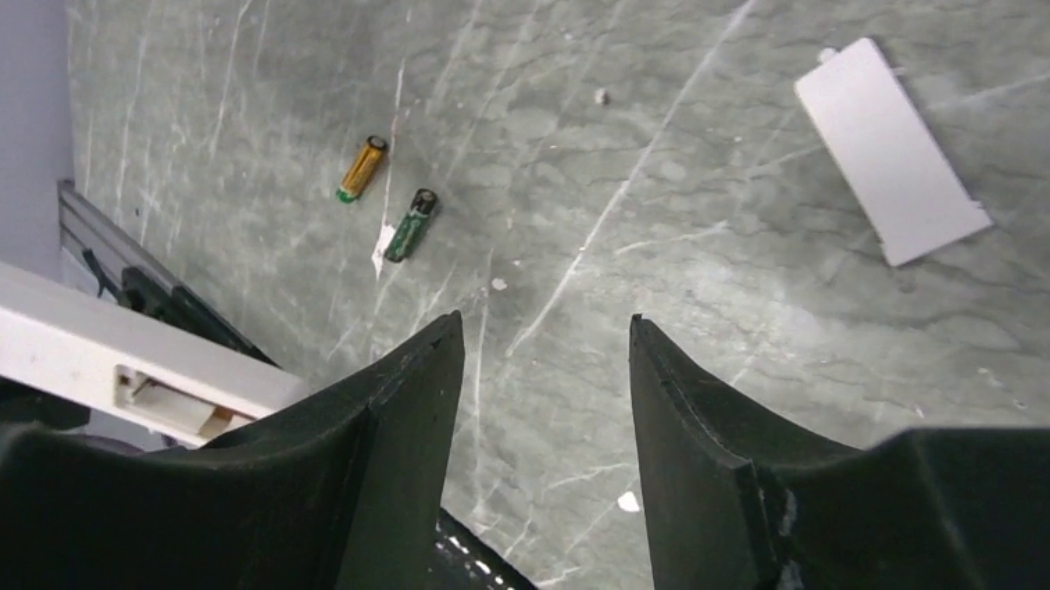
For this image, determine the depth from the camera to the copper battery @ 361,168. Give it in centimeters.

30.6

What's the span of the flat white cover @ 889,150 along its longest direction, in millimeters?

62

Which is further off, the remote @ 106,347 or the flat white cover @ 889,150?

remote

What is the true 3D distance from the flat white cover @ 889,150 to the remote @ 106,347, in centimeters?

25.5

